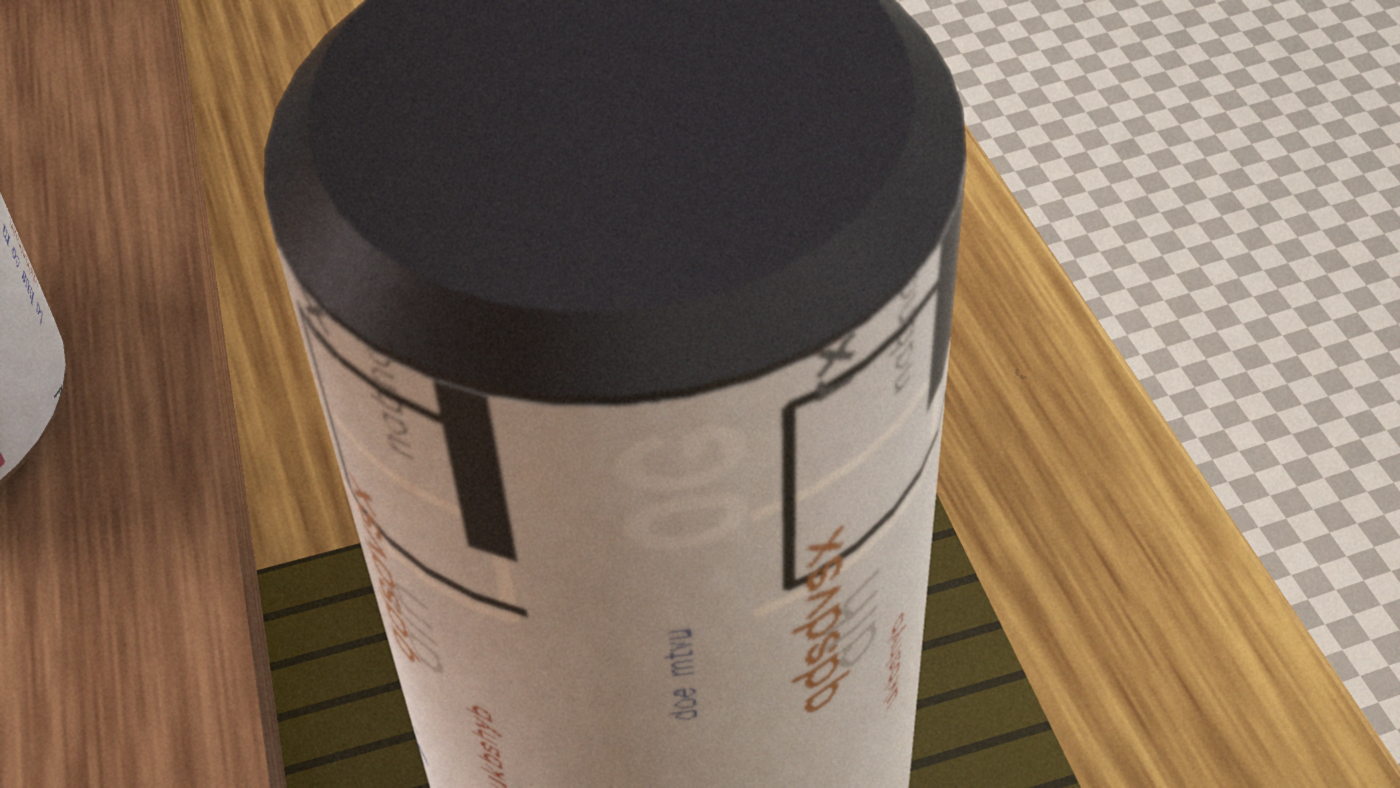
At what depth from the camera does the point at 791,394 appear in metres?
0.14

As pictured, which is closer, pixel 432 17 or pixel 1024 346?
pixel 432 17

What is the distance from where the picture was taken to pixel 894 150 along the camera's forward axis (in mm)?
140

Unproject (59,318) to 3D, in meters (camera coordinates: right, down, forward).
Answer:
(-0.096, -0.011, 0.295)

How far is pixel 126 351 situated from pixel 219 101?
76 mm

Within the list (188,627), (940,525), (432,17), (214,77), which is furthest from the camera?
(214,77)

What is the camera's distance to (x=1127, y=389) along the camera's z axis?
299 mm

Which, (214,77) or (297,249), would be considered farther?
(214,77)

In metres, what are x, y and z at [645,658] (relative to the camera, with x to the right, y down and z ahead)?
(-0.004, 0.021, 0.155)

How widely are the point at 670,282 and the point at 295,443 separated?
17.7 cm

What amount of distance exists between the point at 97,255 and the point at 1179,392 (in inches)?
40.26

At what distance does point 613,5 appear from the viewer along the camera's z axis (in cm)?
15.1

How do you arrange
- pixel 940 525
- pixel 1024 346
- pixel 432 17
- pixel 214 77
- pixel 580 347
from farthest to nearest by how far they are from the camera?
1. pixel 214 77
2. pixel 1024 346
3. pixel 940 525
4. pixel 432 17
5. pixel 580 347

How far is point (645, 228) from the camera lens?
13.6 centimetres

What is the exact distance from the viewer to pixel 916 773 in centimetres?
25.8

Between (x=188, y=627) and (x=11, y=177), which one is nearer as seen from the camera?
(x=188, y=627)

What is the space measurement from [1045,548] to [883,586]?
0.12m

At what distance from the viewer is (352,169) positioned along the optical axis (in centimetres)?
14.0

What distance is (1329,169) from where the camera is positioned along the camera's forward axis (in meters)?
1.37

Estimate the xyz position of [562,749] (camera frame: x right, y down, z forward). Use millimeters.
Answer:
(-12, 31, 168)

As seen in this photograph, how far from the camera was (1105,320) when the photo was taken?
128.7 cm

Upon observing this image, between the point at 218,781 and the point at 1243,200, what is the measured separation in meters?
1.21

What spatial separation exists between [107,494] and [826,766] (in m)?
0.13
